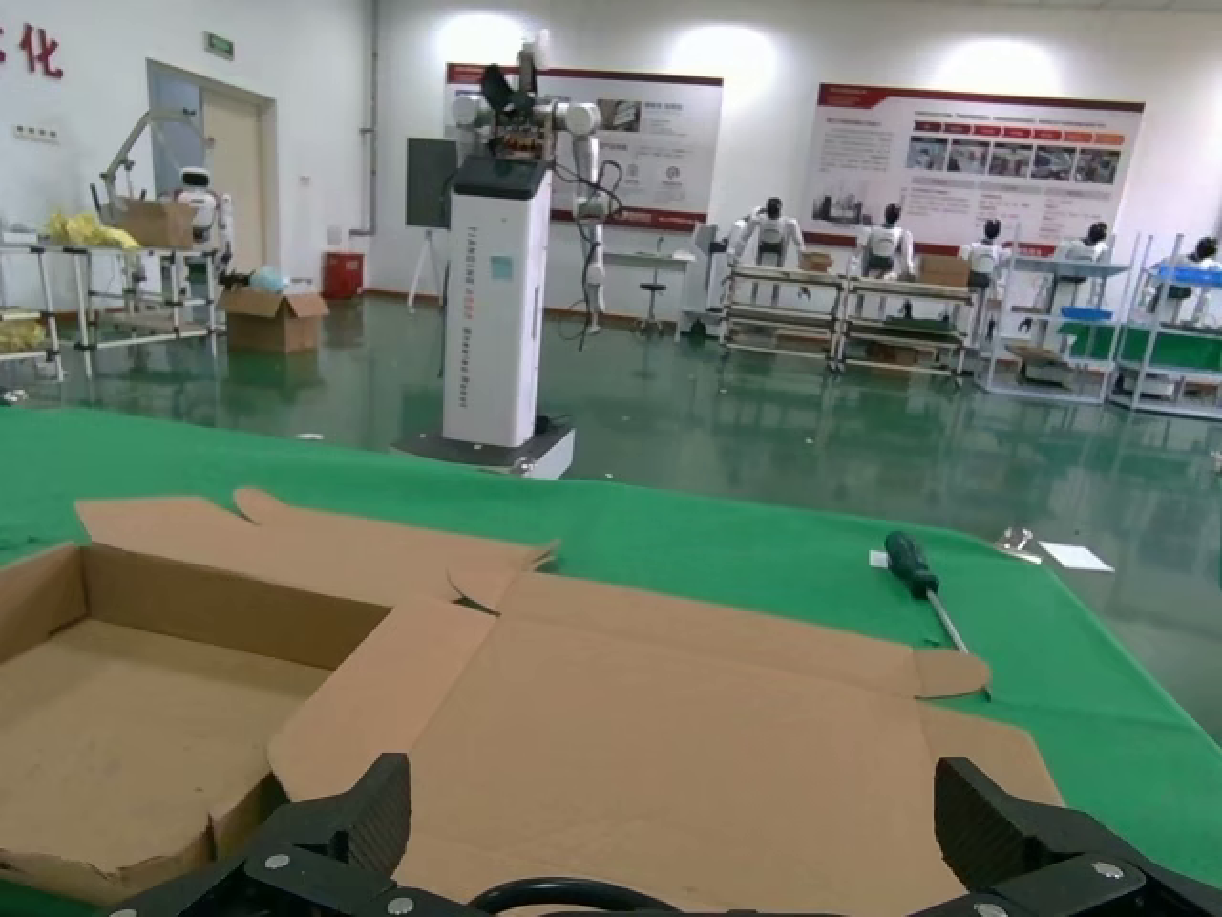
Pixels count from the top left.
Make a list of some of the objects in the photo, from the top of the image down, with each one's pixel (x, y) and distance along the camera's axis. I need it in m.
green exit sign: [216, 44], 5.829 m
white robot: [514, 142], 2.561 m
wall poster: [955, 161], 6.227 m
humanoid robot: [212, 220], 4.995 m
brown cardboard box: [159, 224], 4.460 m
yellow plastic bag: [84, 228], 3.806 m
humanoid robot: [778, 232], 6.389 m
humanoid robot: [884, 251], 6.352 m
humanoid robot: [984, 256], 5.963 m
brown cardboard box: [810, 260], 6.415 m
brown cardboard box: [934, 270], 6.219 m
red box: [342, 279], 7.032 m
brown cardboard box: [256, 319], 5.080 m
metal workbench: [1003, 369], 6.096 m
green screwdriver: [907, 562], 0.644 m
brown cardboard box: [149, 669], 0.436 m
open cardboard box: [684, 753], 0.337 m

